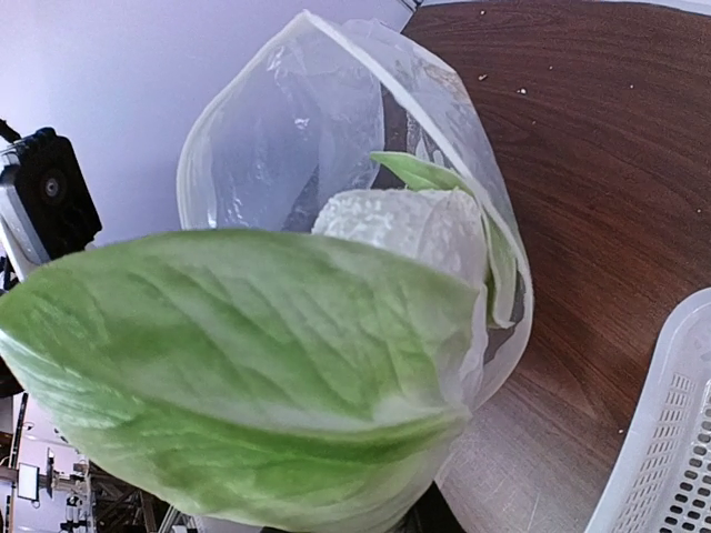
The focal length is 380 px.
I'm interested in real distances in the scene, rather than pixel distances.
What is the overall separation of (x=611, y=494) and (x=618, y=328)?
0.505 feet

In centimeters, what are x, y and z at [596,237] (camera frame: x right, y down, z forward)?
(21.1, -2.4, 29.3)

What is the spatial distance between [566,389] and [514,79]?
0.366m

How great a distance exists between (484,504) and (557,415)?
109mm

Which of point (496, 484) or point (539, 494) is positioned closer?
point (539, 494)

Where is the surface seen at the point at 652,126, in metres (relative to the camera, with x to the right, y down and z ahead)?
(0.278, -0.132, 0.267)

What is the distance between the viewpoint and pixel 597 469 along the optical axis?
230 millimetres

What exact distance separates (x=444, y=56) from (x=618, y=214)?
1.276 ft

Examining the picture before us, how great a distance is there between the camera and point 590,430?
0.247 metres

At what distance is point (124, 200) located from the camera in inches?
23.43

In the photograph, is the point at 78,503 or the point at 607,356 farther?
the point at 78,503

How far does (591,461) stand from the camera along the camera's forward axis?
236mm

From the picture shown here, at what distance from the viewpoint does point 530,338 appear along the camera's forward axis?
1.036 ft

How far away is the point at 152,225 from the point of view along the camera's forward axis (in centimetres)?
64.3

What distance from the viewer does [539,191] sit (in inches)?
13.81

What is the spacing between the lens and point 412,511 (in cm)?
6.0

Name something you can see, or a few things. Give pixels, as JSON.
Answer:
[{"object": "pale zipper", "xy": [190, 143]}]

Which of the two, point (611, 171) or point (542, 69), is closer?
point (611, 171)
